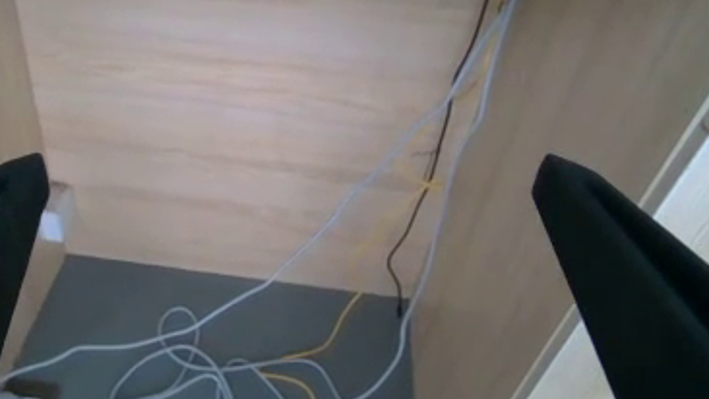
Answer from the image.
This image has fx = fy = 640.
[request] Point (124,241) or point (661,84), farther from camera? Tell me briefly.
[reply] I think point (124,241).
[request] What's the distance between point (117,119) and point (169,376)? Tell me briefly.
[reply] About 0.471 m, straight-line.
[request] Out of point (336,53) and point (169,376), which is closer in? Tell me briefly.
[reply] It's point (336,53).
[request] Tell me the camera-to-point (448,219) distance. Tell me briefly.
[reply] 1.105 m from the camera.
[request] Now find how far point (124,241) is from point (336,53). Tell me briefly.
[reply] Approximately 0.589 m.
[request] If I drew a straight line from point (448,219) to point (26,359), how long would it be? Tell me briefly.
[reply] Roughly 0.795 m.
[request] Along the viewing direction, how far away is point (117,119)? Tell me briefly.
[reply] 1.044 m from the camera.
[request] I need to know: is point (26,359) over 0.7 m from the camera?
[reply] yes
